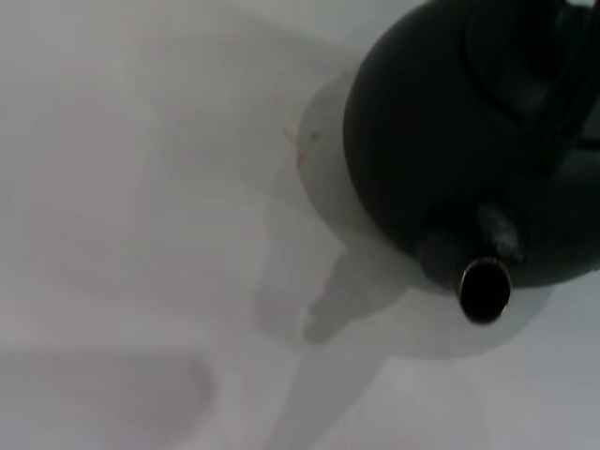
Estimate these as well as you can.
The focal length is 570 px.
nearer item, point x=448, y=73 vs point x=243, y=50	point x=448, y=73
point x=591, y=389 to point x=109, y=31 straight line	271 mm
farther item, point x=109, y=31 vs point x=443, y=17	point x=109, y=31
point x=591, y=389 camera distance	248 mm
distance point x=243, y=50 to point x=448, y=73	122 mm
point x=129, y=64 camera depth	269 mm
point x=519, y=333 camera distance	252 mm
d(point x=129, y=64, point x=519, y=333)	215 mm
